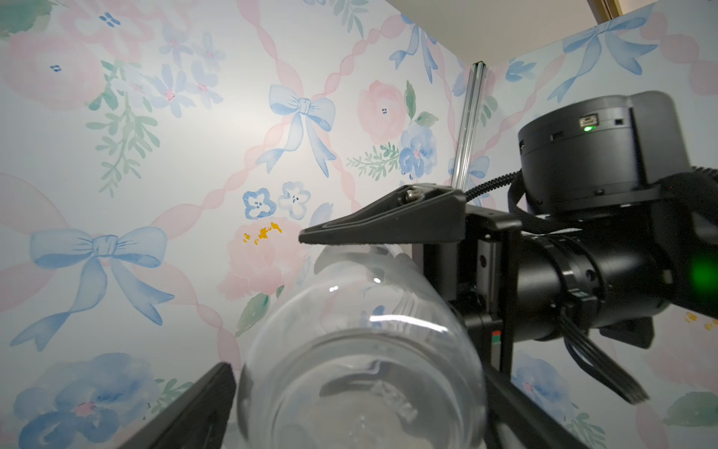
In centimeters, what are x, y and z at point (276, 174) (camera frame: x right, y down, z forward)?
(-15.3, -9.9, 49.5)

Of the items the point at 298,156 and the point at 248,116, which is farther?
the point at 298,156

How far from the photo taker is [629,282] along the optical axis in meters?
0.13

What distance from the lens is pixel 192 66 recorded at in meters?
0.40

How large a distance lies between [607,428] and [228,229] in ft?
2.69

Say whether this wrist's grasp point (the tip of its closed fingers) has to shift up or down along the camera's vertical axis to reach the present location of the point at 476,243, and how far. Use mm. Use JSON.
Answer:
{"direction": "up", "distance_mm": 43}

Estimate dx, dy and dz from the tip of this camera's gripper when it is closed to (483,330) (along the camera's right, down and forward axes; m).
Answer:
(0.060, -0.006, 0.021)

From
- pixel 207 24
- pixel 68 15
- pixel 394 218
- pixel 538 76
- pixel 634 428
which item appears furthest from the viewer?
pixel 538 76

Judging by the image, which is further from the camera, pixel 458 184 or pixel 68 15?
pixel 458 184

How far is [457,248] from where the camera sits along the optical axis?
0.14 m

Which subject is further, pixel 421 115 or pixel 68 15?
pixel 421 115

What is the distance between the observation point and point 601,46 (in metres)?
0.54

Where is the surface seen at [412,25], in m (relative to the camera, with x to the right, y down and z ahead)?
(0.149, -0.485, 0.638)

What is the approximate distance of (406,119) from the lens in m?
0.66

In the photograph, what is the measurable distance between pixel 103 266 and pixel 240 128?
28.7cm

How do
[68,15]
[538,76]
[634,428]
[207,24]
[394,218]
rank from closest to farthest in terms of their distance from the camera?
[394,218], [68,15], [207,24], [634,428], [538,76]

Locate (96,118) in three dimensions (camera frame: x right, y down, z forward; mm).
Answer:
(-358, -145, 348)

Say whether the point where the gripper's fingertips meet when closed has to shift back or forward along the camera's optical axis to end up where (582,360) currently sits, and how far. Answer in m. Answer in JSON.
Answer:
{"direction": "forward", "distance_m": 0.030}

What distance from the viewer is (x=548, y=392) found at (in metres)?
0.58

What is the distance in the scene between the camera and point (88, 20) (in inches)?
13.19

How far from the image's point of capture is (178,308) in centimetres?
43.0

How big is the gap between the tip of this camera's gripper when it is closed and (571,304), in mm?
112

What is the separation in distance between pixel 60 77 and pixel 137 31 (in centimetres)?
11.3

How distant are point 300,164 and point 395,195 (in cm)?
40.4

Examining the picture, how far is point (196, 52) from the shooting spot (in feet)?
1.32

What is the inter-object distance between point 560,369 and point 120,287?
86.7cm
